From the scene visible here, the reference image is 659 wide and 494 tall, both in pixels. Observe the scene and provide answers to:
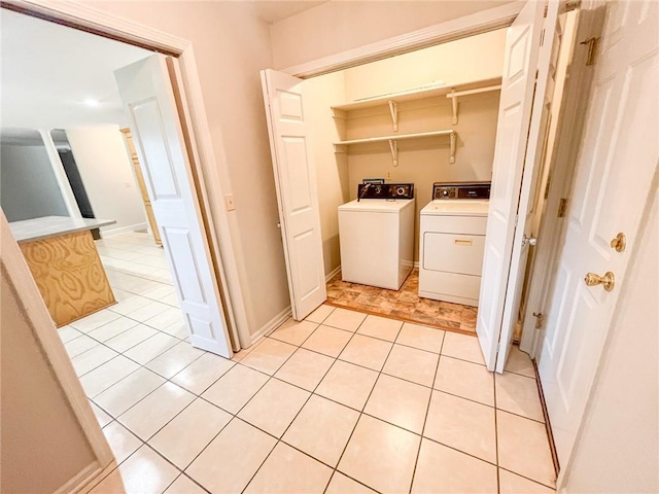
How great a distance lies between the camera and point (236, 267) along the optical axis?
186 cm

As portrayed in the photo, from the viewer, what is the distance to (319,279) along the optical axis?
98.5 inches

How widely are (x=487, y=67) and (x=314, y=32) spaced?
163 cm

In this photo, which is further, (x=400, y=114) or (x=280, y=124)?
(x=400, y=114)

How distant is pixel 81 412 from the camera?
1.19 meters

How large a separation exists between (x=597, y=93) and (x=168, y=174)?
2.21 meters

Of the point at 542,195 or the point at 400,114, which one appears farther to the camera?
the point at 400,114

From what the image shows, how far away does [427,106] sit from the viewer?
269 centimetres

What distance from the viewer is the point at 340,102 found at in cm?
296

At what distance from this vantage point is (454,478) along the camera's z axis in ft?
3.71

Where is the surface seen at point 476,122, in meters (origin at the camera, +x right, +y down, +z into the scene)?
(1.41, -1.19, 2.54)

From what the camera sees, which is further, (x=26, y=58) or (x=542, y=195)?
(x=26, y=58)

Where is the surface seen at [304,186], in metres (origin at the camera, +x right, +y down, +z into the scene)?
(-0.21, -0.49, 2.15)

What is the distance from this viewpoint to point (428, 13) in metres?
1.44

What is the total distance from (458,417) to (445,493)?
15.1 inches

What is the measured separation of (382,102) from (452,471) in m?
2.92

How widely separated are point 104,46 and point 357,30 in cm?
192

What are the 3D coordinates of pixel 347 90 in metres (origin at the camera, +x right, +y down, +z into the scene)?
(0.21, -1.81, 3.04)

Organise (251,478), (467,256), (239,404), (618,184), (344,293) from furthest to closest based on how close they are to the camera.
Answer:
(344,293)
(467,256)
(239,404)
(251,478)
(618,184)

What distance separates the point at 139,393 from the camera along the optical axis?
1.71 metres

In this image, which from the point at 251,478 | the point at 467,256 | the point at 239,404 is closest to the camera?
the point at 251,478

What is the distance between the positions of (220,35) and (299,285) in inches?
70.0

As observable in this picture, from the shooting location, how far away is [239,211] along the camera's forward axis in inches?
72.7
